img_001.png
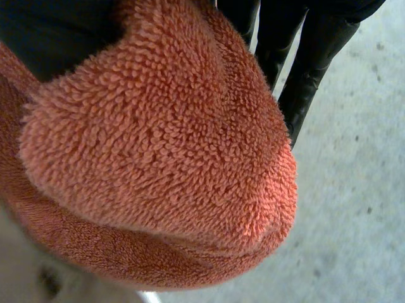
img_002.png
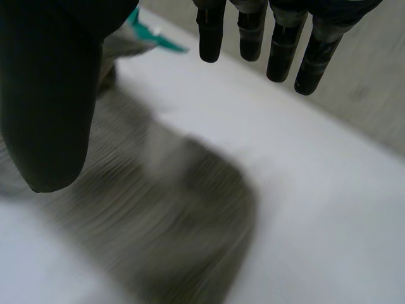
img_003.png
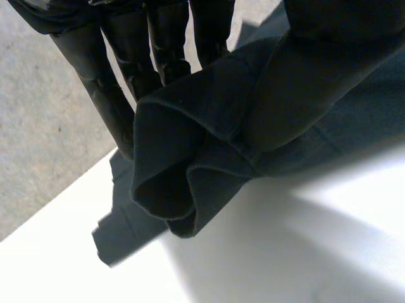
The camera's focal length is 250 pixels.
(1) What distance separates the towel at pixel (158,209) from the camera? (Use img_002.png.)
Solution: By my estimate, the towel at pixel (158,209) is 19.5 centimetres from the camera.
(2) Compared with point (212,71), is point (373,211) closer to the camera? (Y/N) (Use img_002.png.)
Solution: Y.
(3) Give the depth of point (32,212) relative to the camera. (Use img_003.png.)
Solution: The range from the camera to point (32,212) is 50.0 centimetres.
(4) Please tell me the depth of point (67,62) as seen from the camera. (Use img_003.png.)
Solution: The z-distance from the camera to point (67,62) is 48.9 centimetres.
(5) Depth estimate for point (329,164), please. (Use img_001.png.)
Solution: Along the camera's viewing axis, point (329,164) is 46.1 centimetres out.
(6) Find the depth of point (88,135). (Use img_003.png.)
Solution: Seen from the camera, point (88,135) lies at a depth of 52.8 centimetres.
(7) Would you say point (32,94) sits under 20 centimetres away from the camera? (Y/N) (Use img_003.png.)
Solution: N.
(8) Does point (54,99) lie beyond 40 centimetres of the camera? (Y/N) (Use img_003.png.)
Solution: Y.
